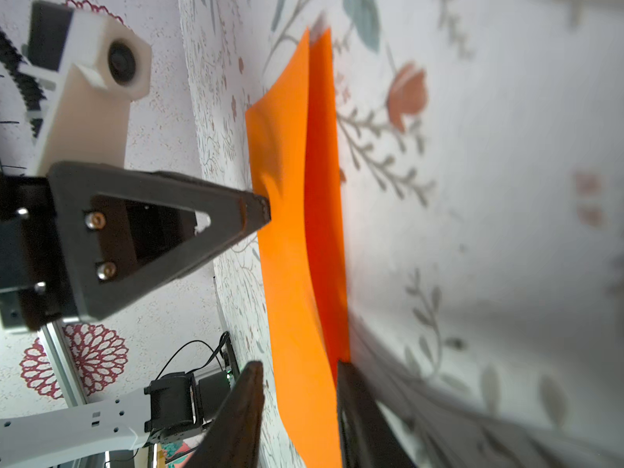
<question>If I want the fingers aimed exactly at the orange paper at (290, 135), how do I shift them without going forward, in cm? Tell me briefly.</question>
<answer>Slide 0.2 cm to the left and 7.1 cm up.</answer>
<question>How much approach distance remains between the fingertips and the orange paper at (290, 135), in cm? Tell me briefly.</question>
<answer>Estimated 4.8 cm.</answer>
